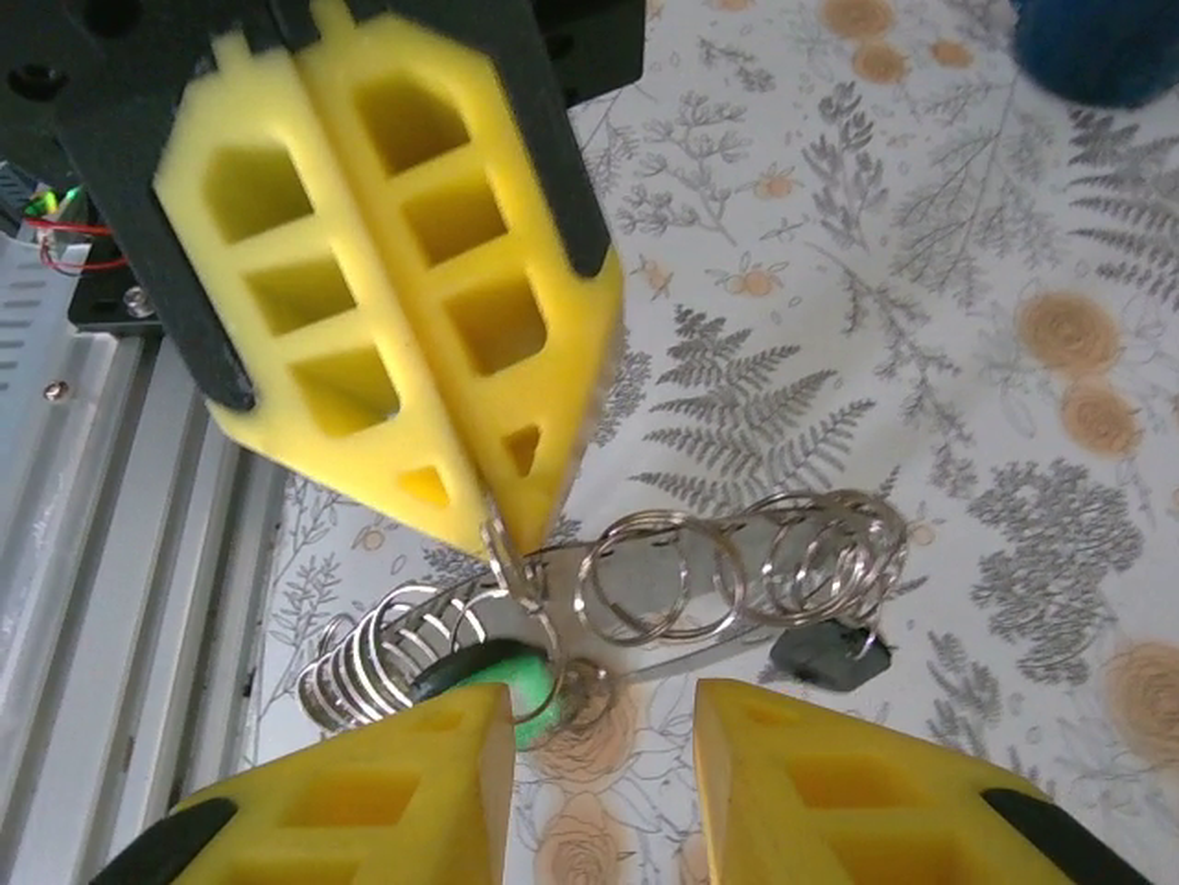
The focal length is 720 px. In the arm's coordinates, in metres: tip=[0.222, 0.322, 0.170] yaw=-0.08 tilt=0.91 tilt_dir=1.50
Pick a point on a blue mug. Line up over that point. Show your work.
Blue mug: pixel (1108, 54)
Where the gripper would land: (603, 769)
Offset right in the picture: about 0.237 m
Offset up in the picture: about 0.294 m
Picture right, in the arm's axes = (cos(yaw), sin(yaw)) = (cos(-0.08), sin(-0.08)) = (0.997, -0.080)
Picture up, in the arm's axes = (-sin(yaw), cos(yaw)) = (0.080, 0.997)
Move = offset right * picture right + offset up * picture up = 0.237 * (0.997, -0.080) + 0.294 * (0.080, 0.997) = (0.260, 0.274) m
New position = tip + move = (0.222, 0.322) + (0.260, 0.274) = (0.482, 0.596) m
Distance to move = sqrt(0.260^2 + 0.274^2) = 0.378 m
Lined up before the move (within 0.02 m)? 0.378 >= 0.02, so no
